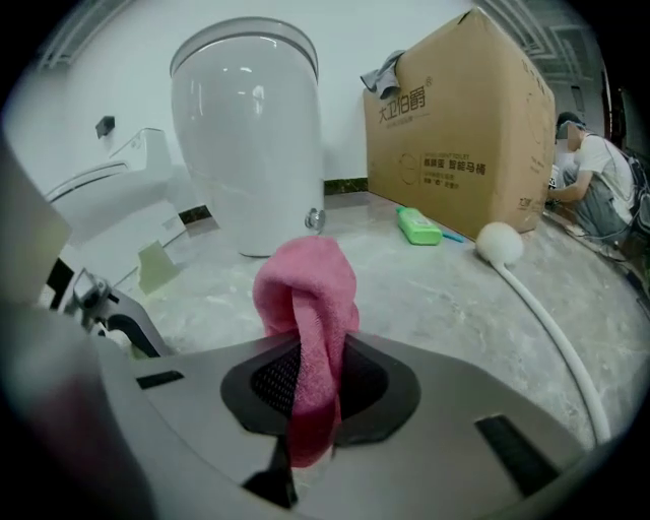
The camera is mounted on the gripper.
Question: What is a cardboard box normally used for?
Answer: It is used to pack, store or ship goods.

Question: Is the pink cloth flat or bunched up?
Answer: Bunched up

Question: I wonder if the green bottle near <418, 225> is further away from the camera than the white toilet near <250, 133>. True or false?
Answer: True

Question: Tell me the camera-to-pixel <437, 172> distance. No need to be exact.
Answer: ~39 cm

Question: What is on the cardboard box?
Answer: A grey cloth is draped over the top edge of the cardboard box.

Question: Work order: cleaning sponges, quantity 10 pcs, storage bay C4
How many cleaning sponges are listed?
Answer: The work order lists 10 pcs of cleaning sponges.

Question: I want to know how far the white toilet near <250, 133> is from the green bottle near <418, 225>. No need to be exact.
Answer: ~39 cm

